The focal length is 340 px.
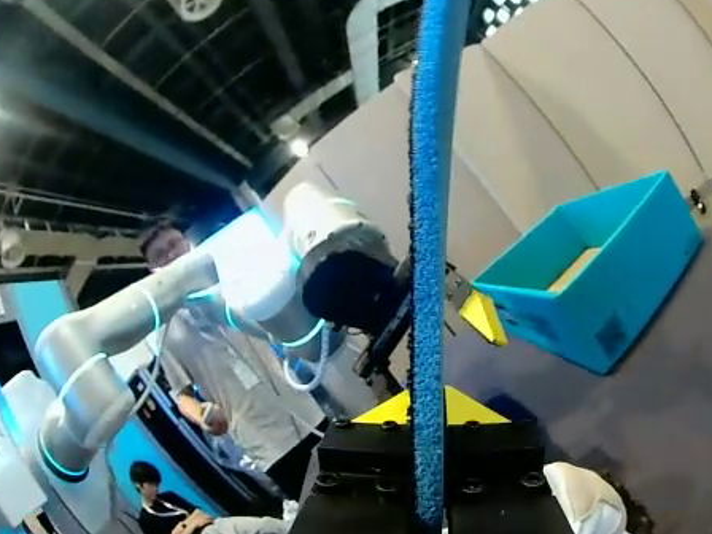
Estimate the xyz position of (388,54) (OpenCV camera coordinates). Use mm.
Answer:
(428, -4208, 5705)

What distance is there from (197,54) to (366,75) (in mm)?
3270

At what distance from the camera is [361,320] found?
11.88 inches

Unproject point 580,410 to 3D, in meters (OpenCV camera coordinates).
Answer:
(0.266, 0.183, 0.316)

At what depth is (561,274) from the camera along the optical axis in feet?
2.227

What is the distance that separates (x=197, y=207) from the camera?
20.347ft

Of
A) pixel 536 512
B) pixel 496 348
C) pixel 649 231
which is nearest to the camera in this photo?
pixel 536 512

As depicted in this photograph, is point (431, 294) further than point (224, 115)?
No

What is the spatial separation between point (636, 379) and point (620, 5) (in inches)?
94.73

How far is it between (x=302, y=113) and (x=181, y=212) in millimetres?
3086

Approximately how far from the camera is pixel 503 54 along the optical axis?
1.786m

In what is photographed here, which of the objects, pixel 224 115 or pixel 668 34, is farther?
pixel 224 115

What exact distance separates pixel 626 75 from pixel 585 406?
2.289m

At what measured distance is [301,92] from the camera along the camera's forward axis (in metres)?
5.860

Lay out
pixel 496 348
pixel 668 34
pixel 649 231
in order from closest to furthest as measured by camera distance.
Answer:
pixel 649 231 → pixel 496 348 → pixel 668 34

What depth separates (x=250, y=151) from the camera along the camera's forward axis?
6.457 meters

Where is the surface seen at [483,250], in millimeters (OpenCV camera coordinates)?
(711, -95, 1774)

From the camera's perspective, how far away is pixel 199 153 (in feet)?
17.840

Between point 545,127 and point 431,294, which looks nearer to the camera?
point 431,294

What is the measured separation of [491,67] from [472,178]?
89.4cm

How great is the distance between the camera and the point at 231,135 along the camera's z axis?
5820mm

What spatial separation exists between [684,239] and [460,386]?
1.671 ft

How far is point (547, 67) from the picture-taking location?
166.0 cm
